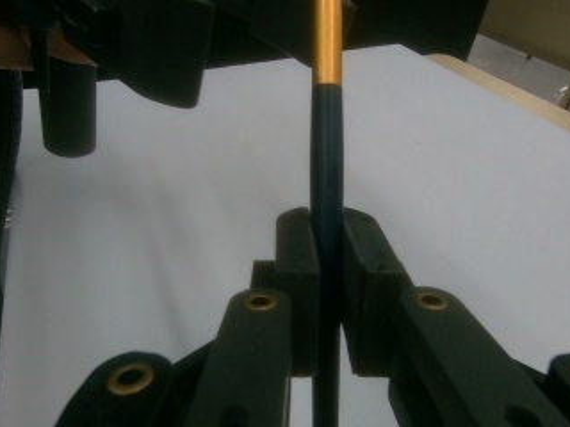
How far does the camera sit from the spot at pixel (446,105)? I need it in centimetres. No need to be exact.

41 cm.

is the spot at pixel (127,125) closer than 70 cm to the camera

Yes

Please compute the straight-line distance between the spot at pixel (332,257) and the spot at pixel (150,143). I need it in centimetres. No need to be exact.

Roughly 29 cm.

